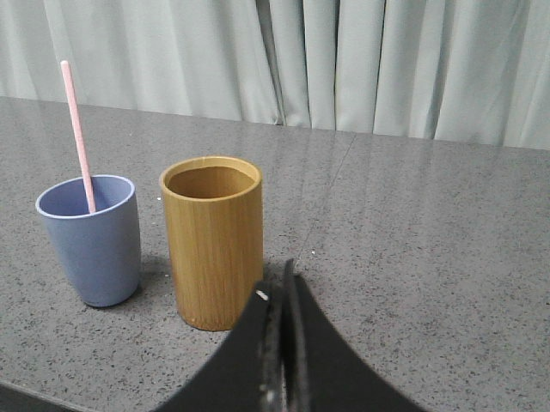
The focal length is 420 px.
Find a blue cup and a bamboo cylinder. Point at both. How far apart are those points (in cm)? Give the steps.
Blue cup: pixel (90, 238), depth ≈ 34.6 cm
Bamboo cylinder: pixel (212, 241), depth ≈ 32.3 cm
Offset in the image plane ≈ 10.2 cm
Depth offset = 34.6 - 32.3 = 2.3 cm
Straight-line distance = √(offset in the image plane² + depth offset²) = √(10.2² + 2.3²) = 10.5 cm
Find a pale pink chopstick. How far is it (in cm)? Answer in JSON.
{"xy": [78, 138], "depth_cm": 39.3}
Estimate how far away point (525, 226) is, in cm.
51.2
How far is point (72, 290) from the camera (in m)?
0.416
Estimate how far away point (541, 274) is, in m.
0.433
